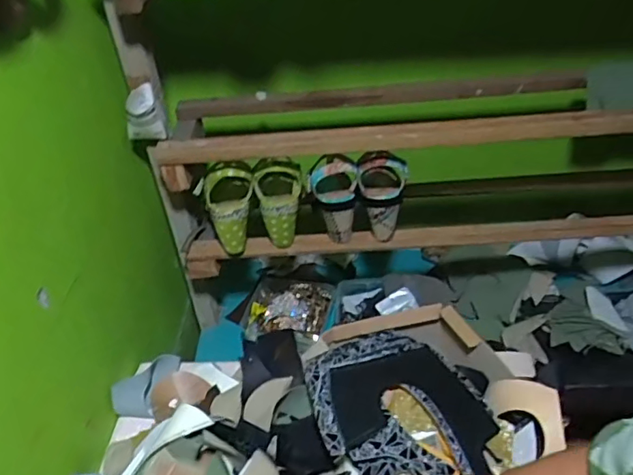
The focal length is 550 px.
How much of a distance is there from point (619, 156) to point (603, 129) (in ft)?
1.267

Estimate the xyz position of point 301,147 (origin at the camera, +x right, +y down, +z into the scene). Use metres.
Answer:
(-0.023, -0.139, 0.844)

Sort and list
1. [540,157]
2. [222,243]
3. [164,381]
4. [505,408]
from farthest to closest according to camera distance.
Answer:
[540,157], [222,243], [164,381], [505,408]

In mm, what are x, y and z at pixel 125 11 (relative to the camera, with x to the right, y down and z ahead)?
(-261, -308, 744)

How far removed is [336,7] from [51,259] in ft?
2.447

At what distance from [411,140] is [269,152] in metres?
0.221

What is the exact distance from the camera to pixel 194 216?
102.7 centimetres

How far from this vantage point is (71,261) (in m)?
0.725

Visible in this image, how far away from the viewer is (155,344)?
3.258 ft

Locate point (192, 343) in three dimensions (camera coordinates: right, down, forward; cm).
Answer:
(-26.0, 22.1, 113.9)

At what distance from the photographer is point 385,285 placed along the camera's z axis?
115.1cm

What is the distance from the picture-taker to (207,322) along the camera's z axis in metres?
1.148

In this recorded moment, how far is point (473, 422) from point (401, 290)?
40.1 centimetres

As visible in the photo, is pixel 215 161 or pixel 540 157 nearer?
pixel 215 161

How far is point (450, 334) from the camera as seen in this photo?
0.773 metres

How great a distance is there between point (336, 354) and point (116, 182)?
1.629 ft

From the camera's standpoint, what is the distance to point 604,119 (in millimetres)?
824

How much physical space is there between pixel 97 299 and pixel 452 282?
71.5 centimetres

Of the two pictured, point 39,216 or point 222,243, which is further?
point 222,243

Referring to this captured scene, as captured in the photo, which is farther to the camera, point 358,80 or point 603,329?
point 358,80

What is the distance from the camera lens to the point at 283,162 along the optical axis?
2.967ft

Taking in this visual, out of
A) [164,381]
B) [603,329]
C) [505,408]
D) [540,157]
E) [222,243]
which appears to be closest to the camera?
[505,408]

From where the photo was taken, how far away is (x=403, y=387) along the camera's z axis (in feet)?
2.232
